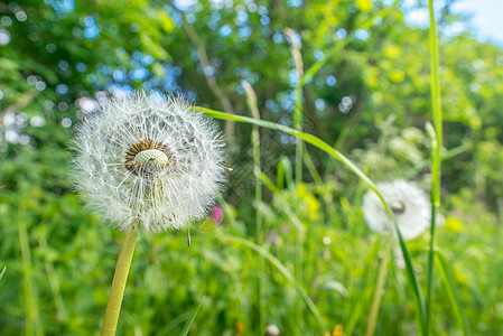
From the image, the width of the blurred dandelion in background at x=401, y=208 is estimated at 51 millimeters.
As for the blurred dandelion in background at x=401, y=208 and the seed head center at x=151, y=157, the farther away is the blurred dandelion in background.
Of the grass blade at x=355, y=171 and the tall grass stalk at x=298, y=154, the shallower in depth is the grass blade.
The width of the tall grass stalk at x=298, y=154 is 6 millimeters.
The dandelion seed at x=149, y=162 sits 141 millimeters from the camera.
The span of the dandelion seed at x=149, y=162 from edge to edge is 51 millimeters.
